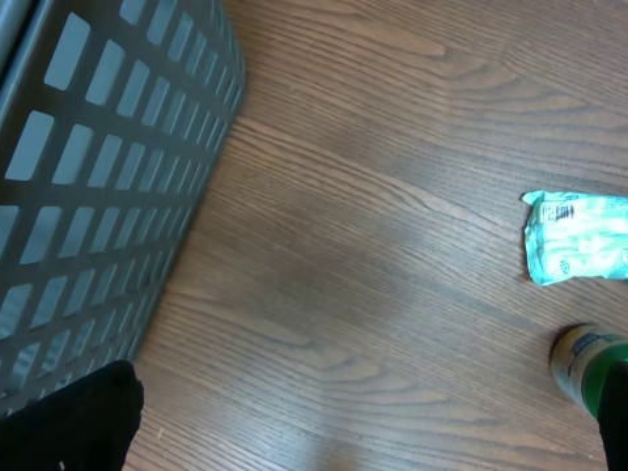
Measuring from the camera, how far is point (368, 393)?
382 millimetres

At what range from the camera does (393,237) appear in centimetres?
37.4

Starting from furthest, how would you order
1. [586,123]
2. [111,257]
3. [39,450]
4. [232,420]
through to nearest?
[232,420]
[586,123]
[111,257]
[39,450]

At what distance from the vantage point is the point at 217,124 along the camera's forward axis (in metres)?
0.335

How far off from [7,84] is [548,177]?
36.6 centimetres

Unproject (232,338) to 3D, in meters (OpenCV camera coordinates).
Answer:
(-0.075, 0.095, 0.401)

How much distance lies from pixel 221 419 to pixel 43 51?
0.349 meters

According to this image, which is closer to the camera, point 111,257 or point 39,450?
point 39,450

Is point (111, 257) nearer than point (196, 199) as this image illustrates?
Yes

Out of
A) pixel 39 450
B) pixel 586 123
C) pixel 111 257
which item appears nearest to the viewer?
pixel 39 450

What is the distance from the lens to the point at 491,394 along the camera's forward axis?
365 mm

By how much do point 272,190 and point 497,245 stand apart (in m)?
0.206

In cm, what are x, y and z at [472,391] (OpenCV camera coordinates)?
(14.2, 14.0, 36.8)

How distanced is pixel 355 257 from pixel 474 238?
0.106m

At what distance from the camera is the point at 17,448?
69 mm

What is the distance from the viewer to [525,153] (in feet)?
1.163

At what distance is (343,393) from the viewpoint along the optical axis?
1.265 feet

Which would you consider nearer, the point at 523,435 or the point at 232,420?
the point at 523,435

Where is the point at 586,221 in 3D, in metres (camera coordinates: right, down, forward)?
(0.219, -0.011, 0.322)

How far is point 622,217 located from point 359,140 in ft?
0.731

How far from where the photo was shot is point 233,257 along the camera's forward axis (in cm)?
39.8

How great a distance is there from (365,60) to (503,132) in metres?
0.136

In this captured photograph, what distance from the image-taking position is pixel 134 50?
0.628 feet
